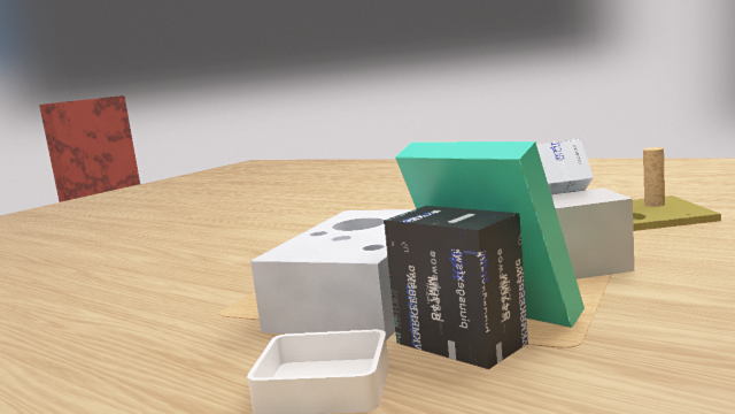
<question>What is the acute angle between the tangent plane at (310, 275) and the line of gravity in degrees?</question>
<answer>0°</answer>
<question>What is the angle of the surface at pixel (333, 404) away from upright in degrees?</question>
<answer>0°</answer>
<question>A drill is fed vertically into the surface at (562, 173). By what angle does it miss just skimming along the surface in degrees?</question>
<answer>38°</answer>
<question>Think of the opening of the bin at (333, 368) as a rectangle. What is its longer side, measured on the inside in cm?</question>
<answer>7.6cm</answer>
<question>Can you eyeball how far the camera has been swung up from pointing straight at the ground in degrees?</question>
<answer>79°</answer>
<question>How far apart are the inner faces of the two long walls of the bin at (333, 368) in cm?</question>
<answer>6.6cm</answer>
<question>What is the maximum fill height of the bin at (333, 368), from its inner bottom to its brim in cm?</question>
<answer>2.1cm</answer>
